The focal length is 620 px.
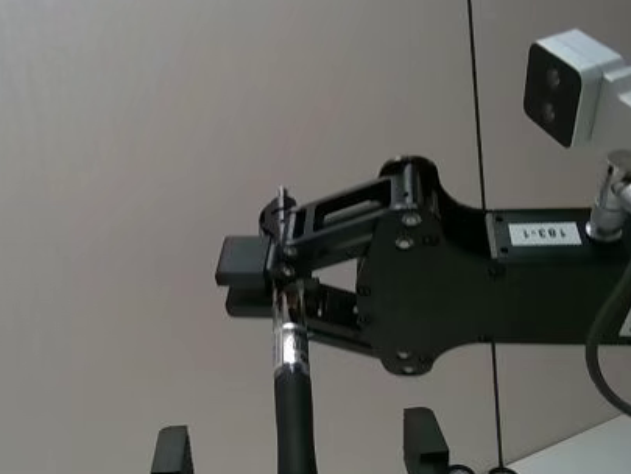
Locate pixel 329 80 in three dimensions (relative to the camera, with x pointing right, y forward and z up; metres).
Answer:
(0.010, 0.477, 0.121)

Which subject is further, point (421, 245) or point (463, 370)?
point (463, 370)

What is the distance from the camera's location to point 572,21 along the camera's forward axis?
23.50 inches

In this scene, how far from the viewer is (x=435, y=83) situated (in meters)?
0.527

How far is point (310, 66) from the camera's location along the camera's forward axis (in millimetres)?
468

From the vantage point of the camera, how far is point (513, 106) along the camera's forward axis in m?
0.574

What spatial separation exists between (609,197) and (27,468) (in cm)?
37.6

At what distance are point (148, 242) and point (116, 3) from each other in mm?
159

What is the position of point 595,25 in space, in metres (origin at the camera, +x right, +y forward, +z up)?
(0.273, 0.614, 0.206)

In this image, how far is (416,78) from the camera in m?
0.518

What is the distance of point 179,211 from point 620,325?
0.295 metres

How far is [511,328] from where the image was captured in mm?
223

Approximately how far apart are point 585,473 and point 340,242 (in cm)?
49.9

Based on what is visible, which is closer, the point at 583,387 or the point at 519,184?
the point at 519,184

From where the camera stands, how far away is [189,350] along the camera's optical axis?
0.437 m

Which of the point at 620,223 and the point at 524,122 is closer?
the point at 620,223

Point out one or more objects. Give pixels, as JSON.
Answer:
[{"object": "pen", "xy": [295, 418]}, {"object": "thin dark cable", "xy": [475, 105]}]

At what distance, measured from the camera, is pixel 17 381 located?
0.381 metres
